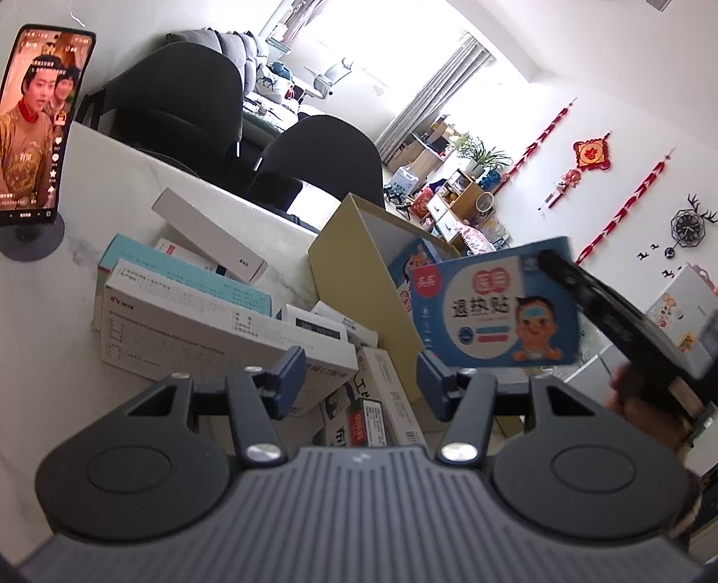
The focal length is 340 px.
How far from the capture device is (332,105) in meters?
4.191

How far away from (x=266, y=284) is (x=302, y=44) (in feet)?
14.867

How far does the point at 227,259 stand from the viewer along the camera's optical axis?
0.313m

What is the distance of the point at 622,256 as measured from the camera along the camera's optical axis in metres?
1.885

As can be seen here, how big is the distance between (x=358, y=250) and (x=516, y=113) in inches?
155.83

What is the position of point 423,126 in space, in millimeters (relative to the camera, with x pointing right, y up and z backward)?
(935, 2270, -4626)

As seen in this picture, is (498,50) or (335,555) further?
(498,50)

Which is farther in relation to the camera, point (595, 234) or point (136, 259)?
point (595, 234)

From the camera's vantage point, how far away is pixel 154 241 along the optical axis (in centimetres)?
31.6

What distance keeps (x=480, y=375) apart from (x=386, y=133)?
16.169ft

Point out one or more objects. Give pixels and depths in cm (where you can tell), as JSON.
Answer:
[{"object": "blue box", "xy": [494, 305]}, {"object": "bench", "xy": [54, 314]}, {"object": "cardboard box", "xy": [359, 278], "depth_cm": 37.3}]

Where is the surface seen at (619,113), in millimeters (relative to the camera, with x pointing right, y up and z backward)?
(2400, 1527, -2121)

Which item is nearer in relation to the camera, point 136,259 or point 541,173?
point 136,259

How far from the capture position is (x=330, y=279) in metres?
0.423

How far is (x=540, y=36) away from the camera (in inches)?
96.74

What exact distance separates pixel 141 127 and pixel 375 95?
404.2cm

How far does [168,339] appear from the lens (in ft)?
0.619

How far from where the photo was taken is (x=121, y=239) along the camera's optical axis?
20.0 cm
